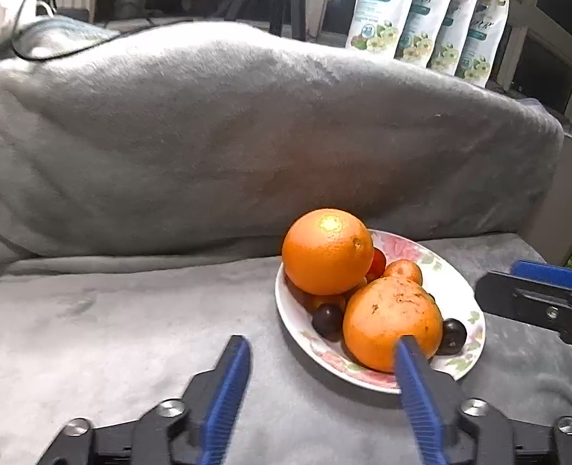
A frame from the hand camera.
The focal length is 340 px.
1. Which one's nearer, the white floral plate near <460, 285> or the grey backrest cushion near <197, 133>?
Looks like the grey backrest cushion.
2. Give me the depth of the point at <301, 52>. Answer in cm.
23.6 centimetres from the camera.
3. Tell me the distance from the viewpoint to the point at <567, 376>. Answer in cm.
It's about 21.8 centimetres away.
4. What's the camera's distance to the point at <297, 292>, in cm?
Close to 26.3 centimetres.
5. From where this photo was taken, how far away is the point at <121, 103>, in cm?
Roughly 20.3 centimetres.
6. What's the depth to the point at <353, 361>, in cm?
22.6 centimetres or so.
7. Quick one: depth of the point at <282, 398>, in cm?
20.7 centimetres.
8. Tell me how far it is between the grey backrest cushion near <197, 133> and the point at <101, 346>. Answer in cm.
About 17.3 centimetres apart.
